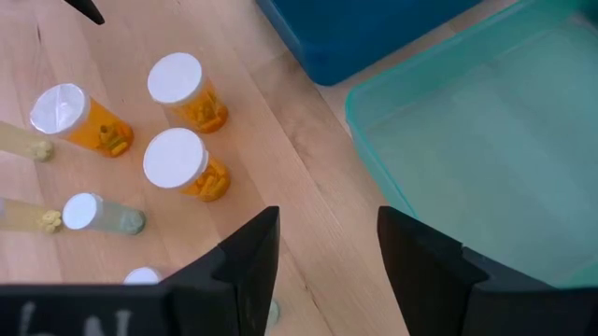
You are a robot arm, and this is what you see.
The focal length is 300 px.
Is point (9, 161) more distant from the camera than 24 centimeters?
yep
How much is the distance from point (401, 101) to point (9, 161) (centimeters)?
38.2
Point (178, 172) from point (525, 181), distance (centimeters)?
25.6
